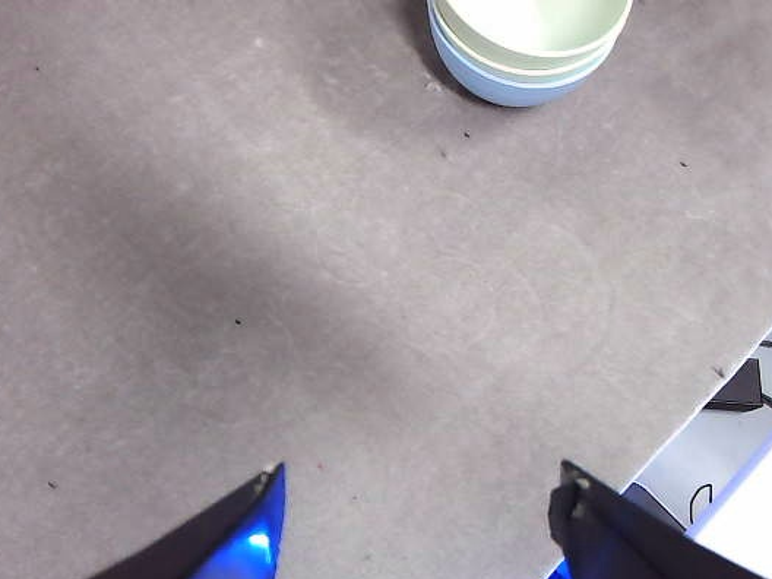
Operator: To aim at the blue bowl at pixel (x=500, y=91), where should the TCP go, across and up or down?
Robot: Jog 5.7 cm right and 8.0 cm up.
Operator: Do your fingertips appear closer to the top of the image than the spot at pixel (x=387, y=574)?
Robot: Yes.
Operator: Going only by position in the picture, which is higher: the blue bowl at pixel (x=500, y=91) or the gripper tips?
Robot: The blue bowl at pixel (x=500, y=91) is higher in the picture.
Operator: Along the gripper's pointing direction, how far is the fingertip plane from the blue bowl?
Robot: Estimated 39.8 cm.
